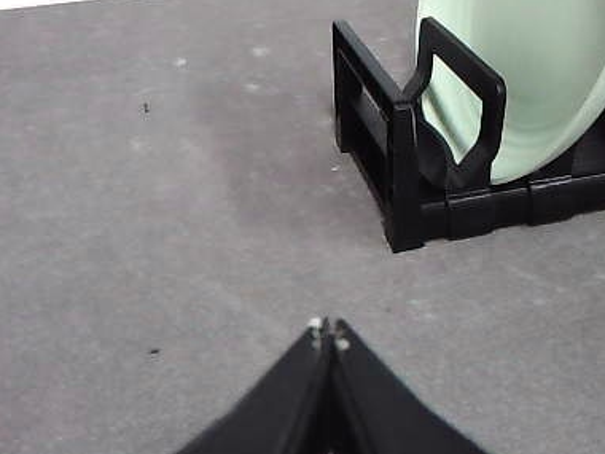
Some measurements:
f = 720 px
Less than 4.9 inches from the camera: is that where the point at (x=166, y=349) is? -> no
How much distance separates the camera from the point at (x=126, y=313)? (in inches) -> 12.9
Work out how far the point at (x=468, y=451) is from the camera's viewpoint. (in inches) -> 3.4
